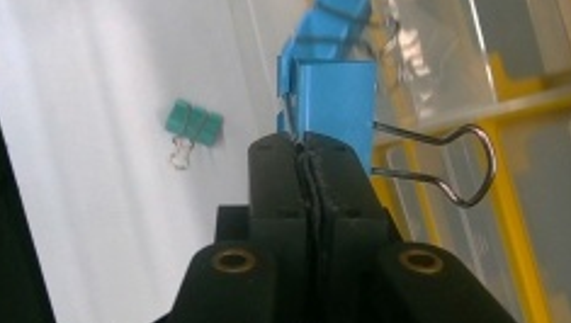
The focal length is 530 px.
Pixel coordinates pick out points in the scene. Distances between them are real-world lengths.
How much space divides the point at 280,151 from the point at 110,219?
0.357 m

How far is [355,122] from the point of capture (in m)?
0.137

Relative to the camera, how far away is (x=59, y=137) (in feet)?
1.434

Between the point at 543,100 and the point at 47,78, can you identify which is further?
the point at 47,78

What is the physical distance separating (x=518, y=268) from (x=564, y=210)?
0.035 metres

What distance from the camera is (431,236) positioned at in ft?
1.181

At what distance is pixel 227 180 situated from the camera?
456 mm

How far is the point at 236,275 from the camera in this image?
2.80 inches

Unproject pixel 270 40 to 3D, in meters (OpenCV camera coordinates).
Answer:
(-0.013, -0.107, 0.465)

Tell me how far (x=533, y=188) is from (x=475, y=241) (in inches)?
1.82

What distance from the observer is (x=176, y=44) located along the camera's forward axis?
1.486 feet

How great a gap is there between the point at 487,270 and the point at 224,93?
26.4cm

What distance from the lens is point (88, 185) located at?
0.440 m

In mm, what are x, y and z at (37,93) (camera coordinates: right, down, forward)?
(-210, -58, 435)

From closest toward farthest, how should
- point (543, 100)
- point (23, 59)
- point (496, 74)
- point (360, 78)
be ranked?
point (360, 78) → point (543, 100) → point (496, 74) → point (23, 59)

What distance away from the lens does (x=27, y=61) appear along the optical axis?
17.12 inches

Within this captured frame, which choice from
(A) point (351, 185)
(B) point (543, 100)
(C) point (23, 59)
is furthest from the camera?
(C) point (23, 59)

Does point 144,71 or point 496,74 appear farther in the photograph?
point 144,71

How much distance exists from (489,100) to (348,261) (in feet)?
0.668

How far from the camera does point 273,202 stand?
0.088 m

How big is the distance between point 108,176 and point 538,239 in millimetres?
330

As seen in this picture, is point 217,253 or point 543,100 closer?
point 217,253

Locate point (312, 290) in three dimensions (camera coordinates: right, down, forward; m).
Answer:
(0.004, 0.022, 0.089)
